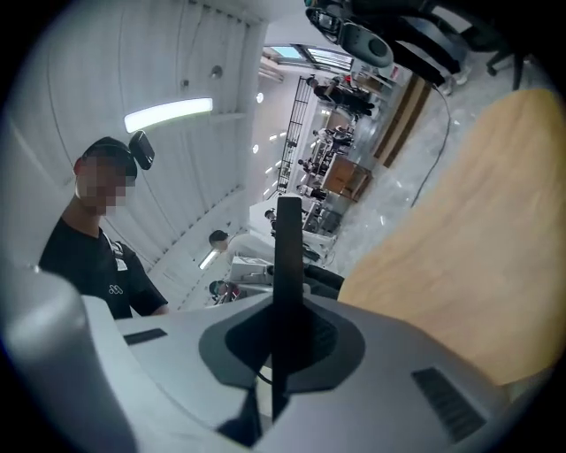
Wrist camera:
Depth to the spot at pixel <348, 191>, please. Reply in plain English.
Its depth is about 2.52 metres.
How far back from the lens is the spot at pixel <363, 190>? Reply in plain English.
It's about 2.29 metres away.
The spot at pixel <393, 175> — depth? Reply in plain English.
Roughly 1.37 metres from the viewpoint.
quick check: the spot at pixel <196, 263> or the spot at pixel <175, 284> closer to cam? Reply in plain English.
Pretty sure it's the spot at pixel <175, 284>.
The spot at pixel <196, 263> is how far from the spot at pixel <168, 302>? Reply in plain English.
The distance is about 1.28 metres.
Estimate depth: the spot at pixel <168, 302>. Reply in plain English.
Roughly 2.46 metres.
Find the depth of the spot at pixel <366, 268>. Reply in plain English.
About 0.52 metres.
